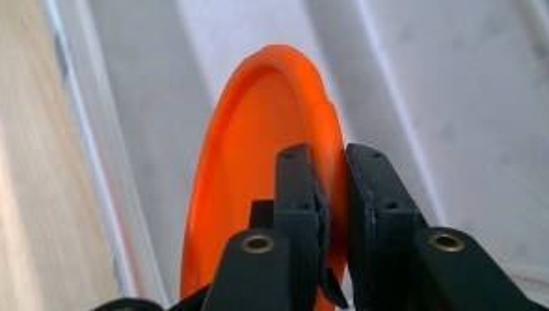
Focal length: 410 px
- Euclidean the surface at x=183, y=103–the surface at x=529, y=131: 0.283 metres
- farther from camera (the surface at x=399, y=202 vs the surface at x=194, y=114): The surface at x=194, y=114
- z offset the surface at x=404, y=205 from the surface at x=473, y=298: 0.022 metres
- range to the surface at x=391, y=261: 0.078 metres
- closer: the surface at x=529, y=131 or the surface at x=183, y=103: The surface at x=529, y=131
